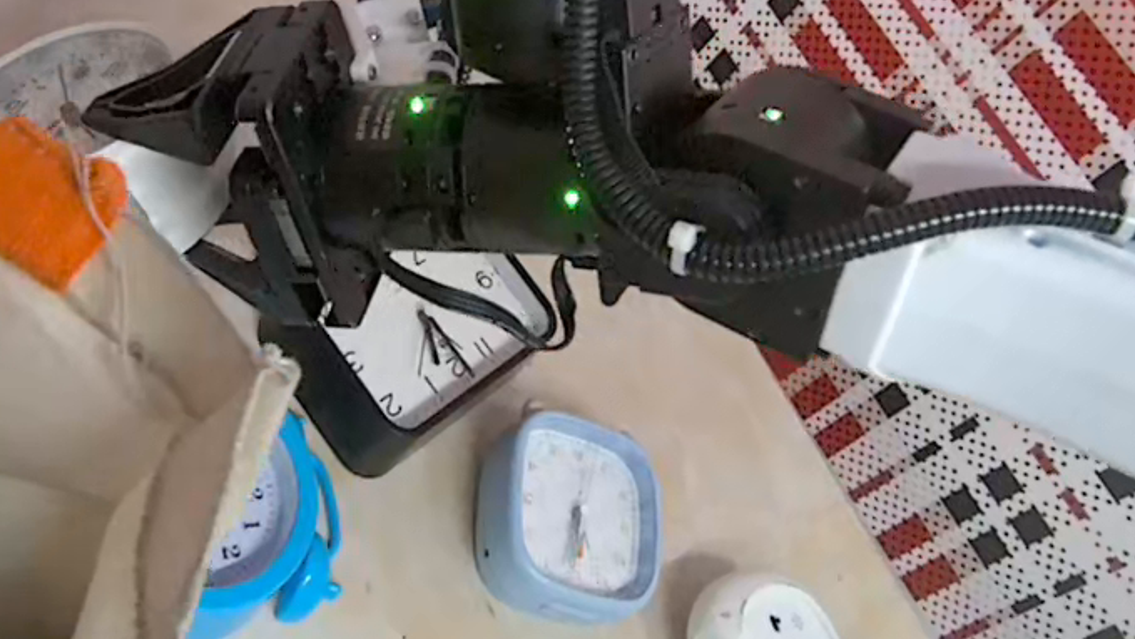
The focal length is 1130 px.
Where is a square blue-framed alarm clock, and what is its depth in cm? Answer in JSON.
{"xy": [572, 509], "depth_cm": 56.9}
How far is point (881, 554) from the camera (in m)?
0.74
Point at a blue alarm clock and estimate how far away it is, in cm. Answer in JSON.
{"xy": [271, 564], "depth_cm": 46.7}
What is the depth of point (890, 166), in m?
0.31
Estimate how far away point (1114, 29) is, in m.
0.66
